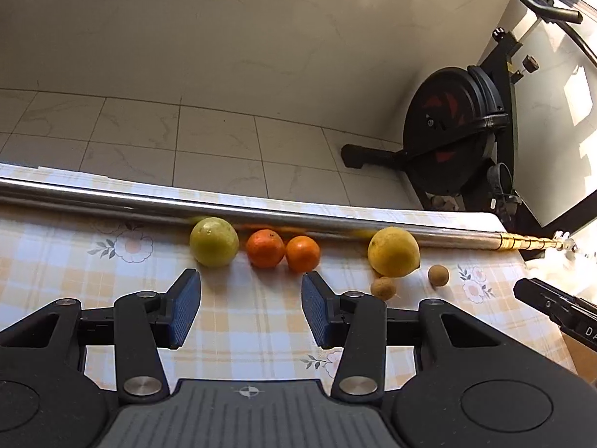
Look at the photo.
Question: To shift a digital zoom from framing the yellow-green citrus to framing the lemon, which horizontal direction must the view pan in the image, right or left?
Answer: right

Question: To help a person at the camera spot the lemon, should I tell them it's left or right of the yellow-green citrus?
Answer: right

